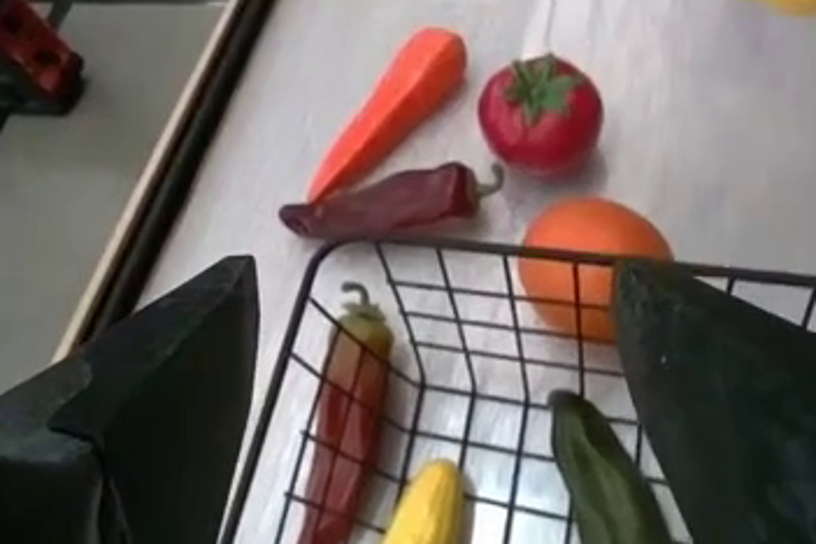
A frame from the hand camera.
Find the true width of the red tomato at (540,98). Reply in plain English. Roughly 6.7 centimetres.
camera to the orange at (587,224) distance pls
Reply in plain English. Roughly 36.2 centimetres.
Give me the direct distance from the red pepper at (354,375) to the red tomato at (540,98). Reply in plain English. Best guess: 18.0 centimetres.
